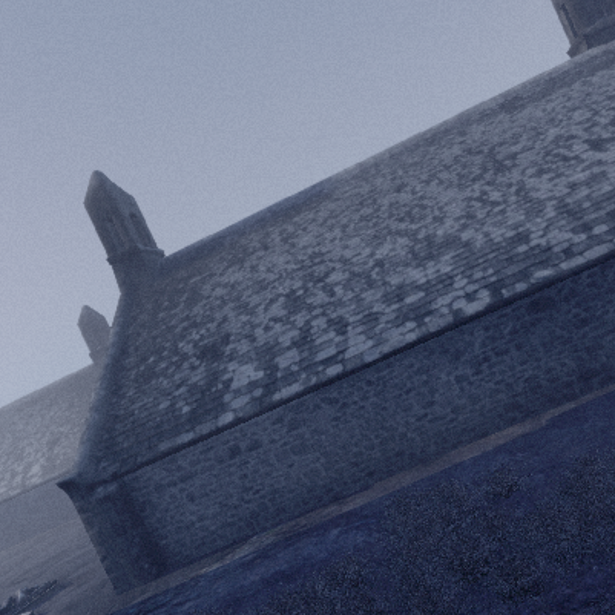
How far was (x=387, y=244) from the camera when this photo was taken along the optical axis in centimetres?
1432

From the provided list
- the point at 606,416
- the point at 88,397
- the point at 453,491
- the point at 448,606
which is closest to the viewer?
the point at 448,606

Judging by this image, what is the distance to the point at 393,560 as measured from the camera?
7756 millimetres

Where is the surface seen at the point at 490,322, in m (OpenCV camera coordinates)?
(4.39, 0.37, 11.28)

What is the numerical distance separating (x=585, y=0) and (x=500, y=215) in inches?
396

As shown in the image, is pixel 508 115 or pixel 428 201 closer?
pixel 428 201

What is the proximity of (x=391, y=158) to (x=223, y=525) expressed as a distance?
13.1m

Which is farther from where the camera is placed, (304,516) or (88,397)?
(88,397)

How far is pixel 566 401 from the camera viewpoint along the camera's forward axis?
10936 millimetres

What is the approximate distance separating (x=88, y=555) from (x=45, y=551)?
7464 mm

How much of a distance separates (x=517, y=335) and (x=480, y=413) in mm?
2080

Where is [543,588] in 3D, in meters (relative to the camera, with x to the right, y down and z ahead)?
(2.81, 3.34, 5.38)

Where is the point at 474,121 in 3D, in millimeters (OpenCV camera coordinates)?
(5967, -6530, 17077)

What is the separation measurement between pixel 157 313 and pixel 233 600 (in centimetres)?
1031

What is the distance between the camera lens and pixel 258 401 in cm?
1247

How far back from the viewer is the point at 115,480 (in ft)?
43.0

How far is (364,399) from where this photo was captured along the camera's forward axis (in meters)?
11.9

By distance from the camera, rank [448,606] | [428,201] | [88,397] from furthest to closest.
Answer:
[88,397] > [428,201] > [448,606]

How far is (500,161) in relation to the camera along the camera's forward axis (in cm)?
1469

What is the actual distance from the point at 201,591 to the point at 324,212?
38.6 feet

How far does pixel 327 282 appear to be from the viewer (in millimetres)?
14384

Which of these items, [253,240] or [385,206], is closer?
[385,206]

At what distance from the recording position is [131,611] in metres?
11.4
